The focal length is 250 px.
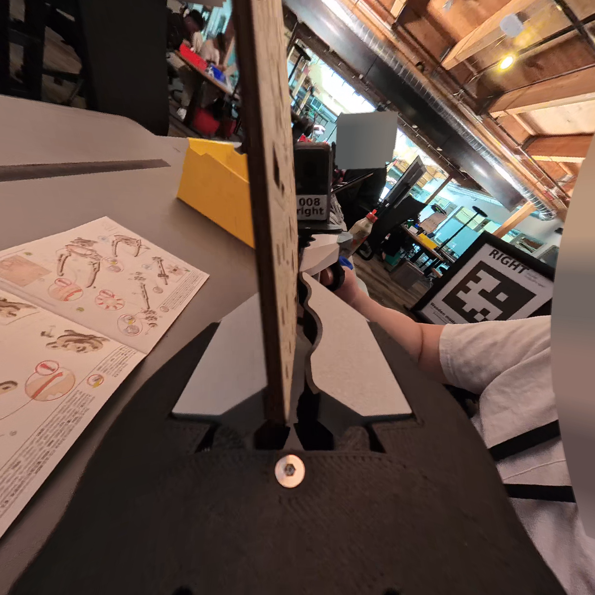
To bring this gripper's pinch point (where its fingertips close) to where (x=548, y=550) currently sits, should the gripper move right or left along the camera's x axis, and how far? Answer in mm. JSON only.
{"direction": "right", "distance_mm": 229}

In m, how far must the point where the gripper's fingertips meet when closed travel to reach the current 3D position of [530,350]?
0.36

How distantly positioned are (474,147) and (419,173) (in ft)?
15.34

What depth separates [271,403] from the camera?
6.2 cm

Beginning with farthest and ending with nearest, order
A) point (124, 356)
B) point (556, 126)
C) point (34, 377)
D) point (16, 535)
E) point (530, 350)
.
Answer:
point (556, 126)
point (530, 350)
point (124, 356)
point (34, 377)
point (16, 535)

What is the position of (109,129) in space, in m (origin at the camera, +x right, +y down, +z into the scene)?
(-0.376, -0.336, 0.500)

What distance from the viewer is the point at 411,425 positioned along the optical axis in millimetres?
62

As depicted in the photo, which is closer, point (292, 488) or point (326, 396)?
point (292, 488)

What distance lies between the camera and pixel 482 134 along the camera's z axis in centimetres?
453.9

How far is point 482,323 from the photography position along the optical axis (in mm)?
399

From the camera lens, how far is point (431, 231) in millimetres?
4830

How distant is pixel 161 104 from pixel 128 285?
3.349 ft

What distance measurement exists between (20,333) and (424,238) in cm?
494.3

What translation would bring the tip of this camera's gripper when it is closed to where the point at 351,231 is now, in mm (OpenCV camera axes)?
(197, -225, 749)

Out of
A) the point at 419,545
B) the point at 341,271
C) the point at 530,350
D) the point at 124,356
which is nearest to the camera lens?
the point at 419,545

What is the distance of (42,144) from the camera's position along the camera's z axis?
1.132ft

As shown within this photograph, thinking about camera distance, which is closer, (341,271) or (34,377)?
(34,377)

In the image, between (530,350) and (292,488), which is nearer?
(292,488)

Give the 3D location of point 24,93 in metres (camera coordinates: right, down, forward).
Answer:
(-1.750, -1.311, 1.603)

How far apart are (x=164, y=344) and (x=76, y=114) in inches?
20.65

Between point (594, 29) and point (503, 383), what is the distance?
4.34m

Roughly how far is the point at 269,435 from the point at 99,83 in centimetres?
90.6

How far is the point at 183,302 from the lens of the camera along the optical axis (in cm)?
28.7

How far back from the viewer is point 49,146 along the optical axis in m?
0.35

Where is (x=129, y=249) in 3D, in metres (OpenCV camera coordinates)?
(-0.200, -0.057, 0.296)

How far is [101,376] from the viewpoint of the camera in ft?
0.57

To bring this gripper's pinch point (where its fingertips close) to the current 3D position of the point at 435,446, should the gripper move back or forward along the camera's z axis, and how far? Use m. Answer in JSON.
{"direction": "back", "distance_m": 0.095}
